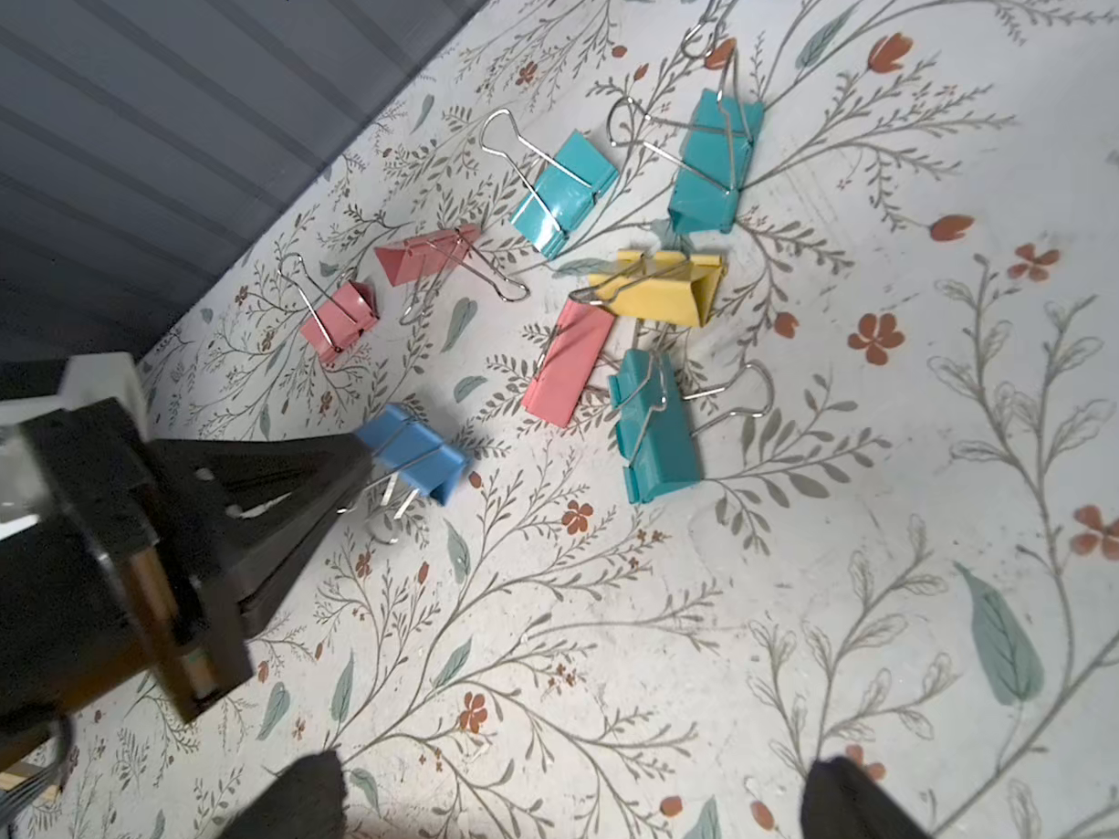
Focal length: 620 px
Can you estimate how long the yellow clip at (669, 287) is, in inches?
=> Somewhere around 1.9 inches.
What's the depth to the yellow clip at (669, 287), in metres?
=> That's 0.236 metres.
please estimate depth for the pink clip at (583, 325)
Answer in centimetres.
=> 26.9 centimetres or so.
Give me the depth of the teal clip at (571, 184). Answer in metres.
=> I'd say 0.292 metres.
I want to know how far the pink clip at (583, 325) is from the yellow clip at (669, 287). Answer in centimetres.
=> I get 4.7 centimetres.
